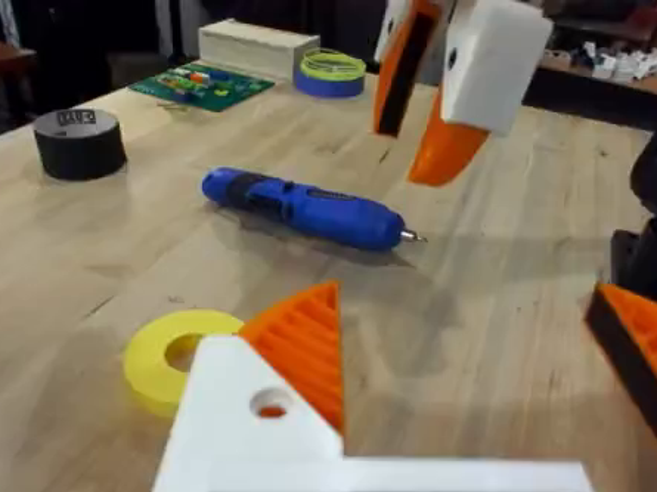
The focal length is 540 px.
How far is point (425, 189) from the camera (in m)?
0.623
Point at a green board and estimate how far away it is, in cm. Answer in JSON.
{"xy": [200, 86], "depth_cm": 82.6}
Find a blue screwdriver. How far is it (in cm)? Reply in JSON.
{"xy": [301, 209], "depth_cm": 50.0}
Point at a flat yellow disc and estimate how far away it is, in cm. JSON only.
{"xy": [174, 355], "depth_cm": 37.4}
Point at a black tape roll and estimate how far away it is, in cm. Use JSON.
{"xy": [80, 142], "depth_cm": 55.0}
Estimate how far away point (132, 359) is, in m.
0.354
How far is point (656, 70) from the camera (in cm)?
158.7
